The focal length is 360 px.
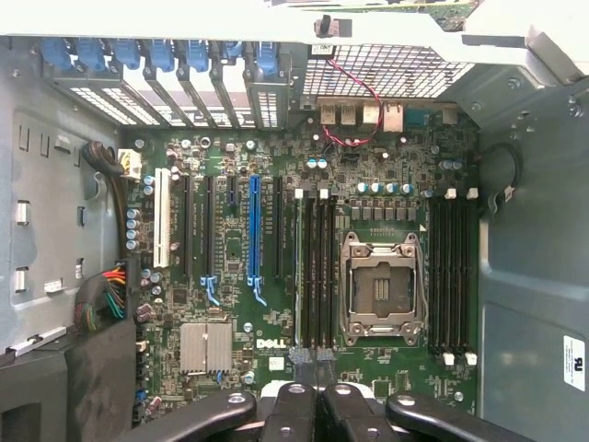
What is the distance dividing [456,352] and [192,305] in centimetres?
24.4

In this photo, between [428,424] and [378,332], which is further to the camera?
[378,332]

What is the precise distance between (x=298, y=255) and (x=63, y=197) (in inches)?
7.42

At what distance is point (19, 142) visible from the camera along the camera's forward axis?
205mm

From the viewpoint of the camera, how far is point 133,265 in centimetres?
31.7

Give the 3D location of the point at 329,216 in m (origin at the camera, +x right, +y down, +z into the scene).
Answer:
(0.032, -0.008, 0.332)

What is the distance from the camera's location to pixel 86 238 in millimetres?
278

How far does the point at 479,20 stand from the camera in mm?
286

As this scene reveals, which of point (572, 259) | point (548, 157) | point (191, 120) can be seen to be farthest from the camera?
point (191, 120)

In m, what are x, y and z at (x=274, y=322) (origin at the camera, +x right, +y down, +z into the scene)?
(-0.018, 0.090, 0.333)

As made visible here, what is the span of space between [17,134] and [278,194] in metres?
0.191

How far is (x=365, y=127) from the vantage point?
0.324m

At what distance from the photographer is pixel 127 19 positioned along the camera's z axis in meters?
0.181

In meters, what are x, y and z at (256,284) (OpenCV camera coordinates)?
(-0.033, 0.052, 0.319)

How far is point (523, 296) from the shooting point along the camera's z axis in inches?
10.99

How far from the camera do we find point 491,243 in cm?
32.7

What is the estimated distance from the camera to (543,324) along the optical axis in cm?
25.7

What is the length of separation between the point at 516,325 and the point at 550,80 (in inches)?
7.23

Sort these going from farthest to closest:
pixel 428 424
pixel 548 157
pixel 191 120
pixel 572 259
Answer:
pixel 191 120, pixel 548 157, pixel 572 259, pixel 428 424

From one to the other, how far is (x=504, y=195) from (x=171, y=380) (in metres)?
0.336

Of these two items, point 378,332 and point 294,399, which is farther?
point 378,332

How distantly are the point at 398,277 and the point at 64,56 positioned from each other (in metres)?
0.302

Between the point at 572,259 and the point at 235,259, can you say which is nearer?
the point at 572,259
